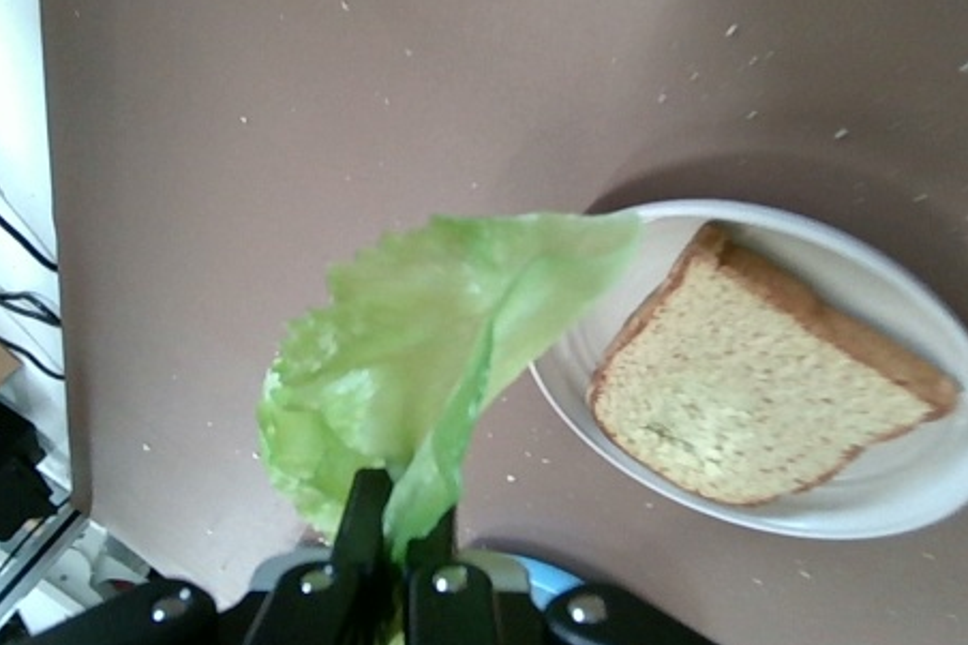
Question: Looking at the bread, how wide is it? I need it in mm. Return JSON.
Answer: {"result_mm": 109}

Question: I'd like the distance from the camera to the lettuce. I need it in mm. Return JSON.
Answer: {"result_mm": 153}

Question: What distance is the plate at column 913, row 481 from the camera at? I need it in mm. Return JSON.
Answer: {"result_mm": 345}

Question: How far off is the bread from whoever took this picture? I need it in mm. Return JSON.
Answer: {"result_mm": 352}

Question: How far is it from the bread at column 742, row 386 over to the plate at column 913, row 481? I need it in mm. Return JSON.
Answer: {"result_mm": 80}

